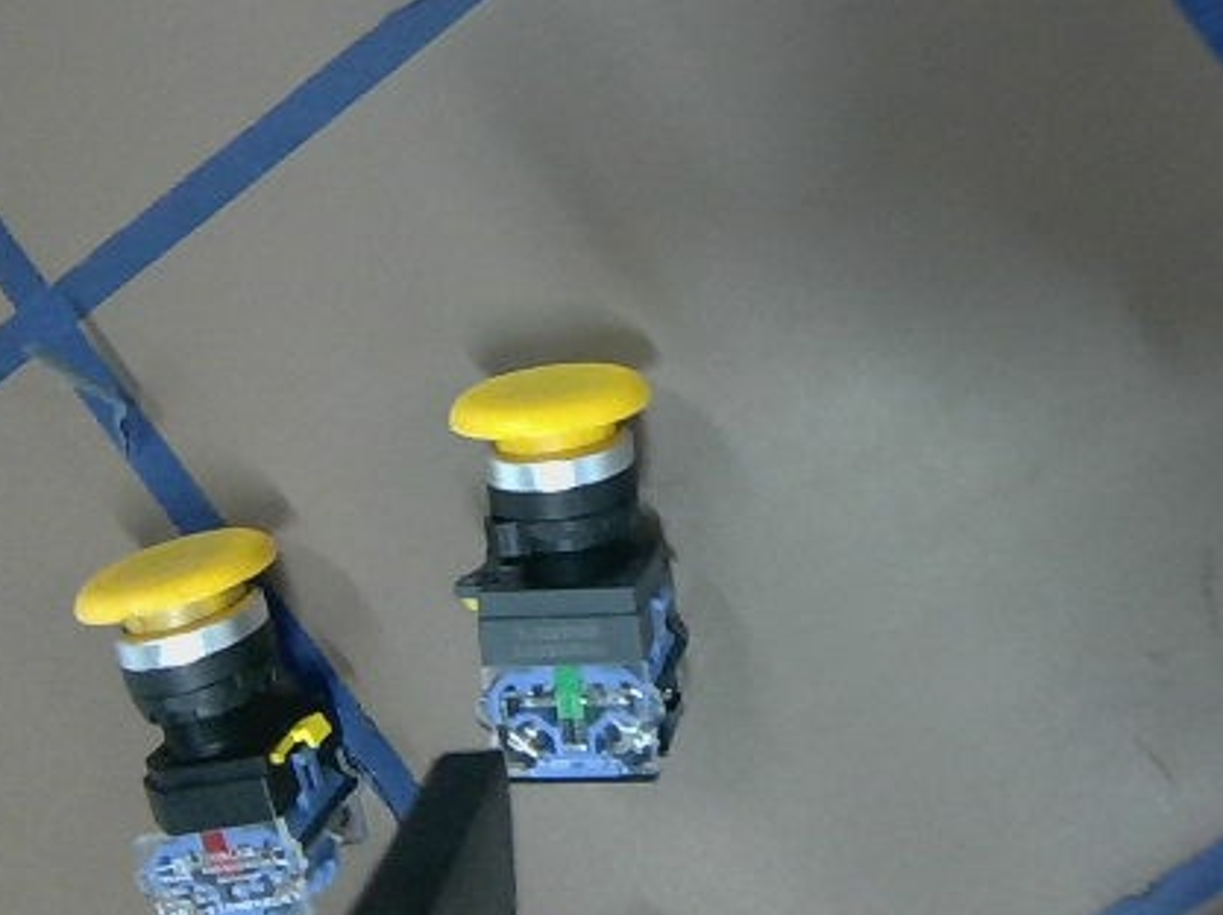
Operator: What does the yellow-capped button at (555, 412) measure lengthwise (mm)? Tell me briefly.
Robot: The actual length of the yellow-capped button at (555, 412) is close to 38 mm.
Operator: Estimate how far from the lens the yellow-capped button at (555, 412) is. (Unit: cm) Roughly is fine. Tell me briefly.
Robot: The yellow-capped button at (555, 412) sits 25 cm from the camera.
